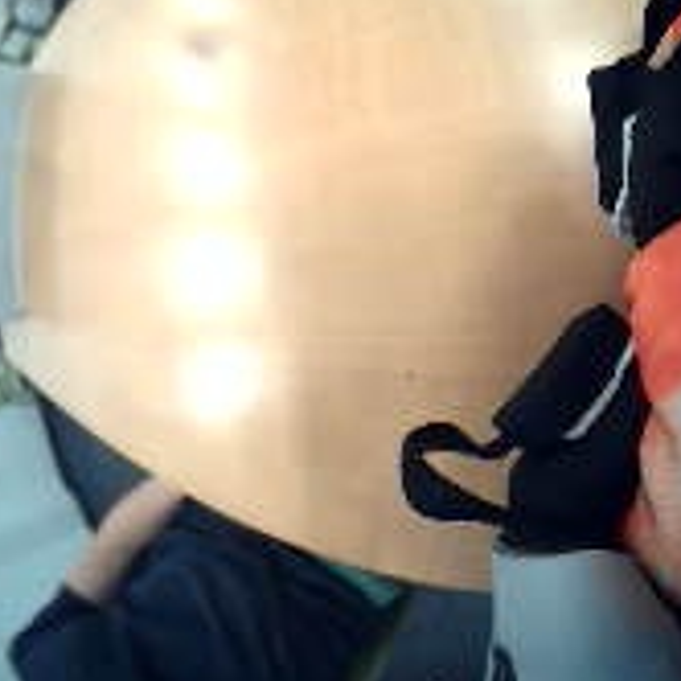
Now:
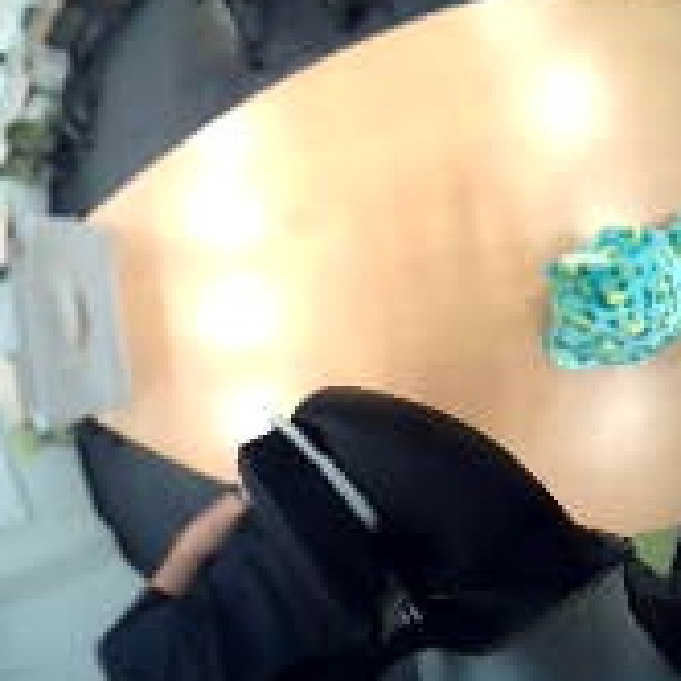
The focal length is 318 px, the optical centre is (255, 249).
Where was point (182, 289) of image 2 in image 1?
[96, 107]
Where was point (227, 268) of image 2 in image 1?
[168, 34]
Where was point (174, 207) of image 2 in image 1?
out of view
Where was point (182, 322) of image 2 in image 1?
[89, 162]
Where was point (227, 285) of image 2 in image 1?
[164, 61]
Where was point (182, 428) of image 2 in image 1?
[82, 365]
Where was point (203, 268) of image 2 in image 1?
[130, 56]
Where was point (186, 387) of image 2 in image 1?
[86, 285]
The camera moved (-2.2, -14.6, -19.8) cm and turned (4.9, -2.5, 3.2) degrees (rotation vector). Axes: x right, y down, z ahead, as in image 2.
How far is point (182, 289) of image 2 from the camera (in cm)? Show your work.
Match in image 1: (96, 107)
Lens distortion: too large to triangulate
Depth ≈ 44.1 cm
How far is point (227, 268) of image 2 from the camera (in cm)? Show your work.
Match in image 1: (168, 34)
Lens distortion: too large to triangulate
Depth ≈ 39.1 cm
